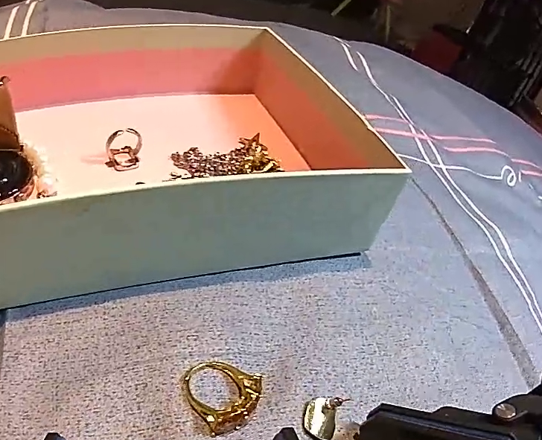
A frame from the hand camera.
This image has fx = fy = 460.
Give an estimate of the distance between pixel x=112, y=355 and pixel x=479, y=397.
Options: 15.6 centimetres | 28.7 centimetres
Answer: 15.6 centimetres
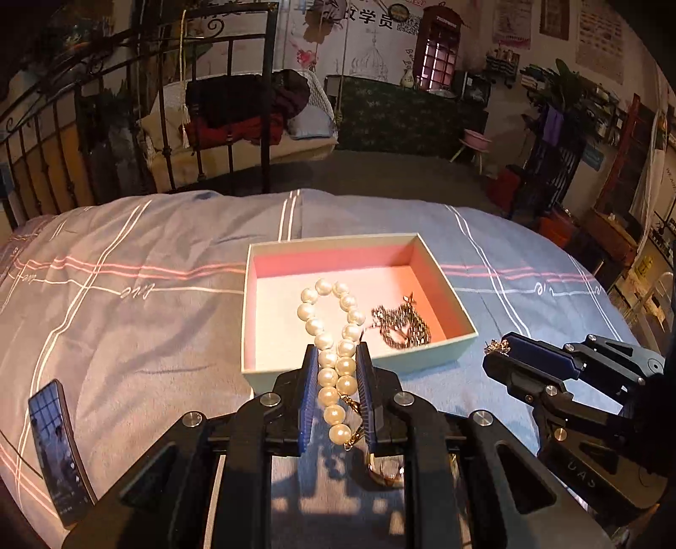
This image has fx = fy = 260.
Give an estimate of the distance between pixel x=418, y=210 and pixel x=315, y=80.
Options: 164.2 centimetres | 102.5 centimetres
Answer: 164.2 centimetres
